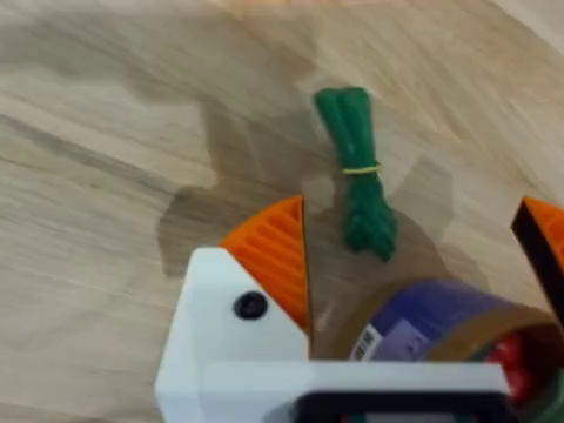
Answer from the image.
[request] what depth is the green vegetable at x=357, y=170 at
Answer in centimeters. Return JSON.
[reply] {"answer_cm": 23.9}
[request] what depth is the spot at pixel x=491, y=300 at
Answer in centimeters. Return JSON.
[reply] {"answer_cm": 21.4}
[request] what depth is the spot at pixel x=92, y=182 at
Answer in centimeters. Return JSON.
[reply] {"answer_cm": 21.7}
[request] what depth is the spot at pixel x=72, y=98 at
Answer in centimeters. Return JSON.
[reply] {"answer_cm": 20.9}
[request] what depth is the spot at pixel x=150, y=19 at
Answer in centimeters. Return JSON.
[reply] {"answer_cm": 21.3}
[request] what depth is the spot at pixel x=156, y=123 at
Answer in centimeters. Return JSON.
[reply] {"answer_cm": 22.2}
